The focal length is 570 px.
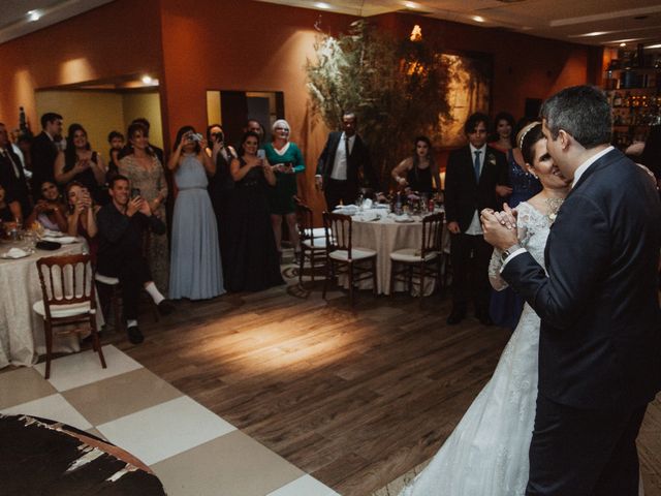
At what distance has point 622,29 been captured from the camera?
1086cm

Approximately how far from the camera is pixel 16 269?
4.28 m

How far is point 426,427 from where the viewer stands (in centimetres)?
336

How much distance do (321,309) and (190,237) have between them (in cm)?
153

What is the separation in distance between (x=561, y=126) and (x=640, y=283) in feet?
1.56

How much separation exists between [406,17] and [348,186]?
321 cm

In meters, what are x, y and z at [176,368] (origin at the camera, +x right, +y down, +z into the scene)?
(-1.15, 0.90, 4.26)

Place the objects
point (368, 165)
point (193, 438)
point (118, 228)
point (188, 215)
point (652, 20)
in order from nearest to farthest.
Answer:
point (193, 438)
point (118, 228)
point (188, 215)
point (368, 165)
point (652, 20)

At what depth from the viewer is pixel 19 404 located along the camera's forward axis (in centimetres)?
374

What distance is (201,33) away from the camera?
6.93 m

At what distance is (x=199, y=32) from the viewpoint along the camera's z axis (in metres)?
6.90

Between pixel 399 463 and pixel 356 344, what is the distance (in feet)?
5.61

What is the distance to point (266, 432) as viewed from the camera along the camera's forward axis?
132 inches

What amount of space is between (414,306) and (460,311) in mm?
612

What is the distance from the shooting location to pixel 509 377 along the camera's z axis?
7.38ft

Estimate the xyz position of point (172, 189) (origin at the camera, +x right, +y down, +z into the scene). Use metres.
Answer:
(-1.88, -0.70, 6.83)

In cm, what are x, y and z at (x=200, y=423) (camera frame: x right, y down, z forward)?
(-78, 106, 346)

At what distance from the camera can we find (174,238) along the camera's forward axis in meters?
5.88

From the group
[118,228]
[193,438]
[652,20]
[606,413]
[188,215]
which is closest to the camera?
[606,413]

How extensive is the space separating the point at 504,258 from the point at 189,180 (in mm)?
4517

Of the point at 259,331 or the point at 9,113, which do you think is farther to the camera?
the point at 9,113

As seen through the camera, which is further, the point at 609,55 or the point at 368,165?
the point at 609,55

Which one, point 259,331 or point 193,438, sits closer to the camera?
point 193,438
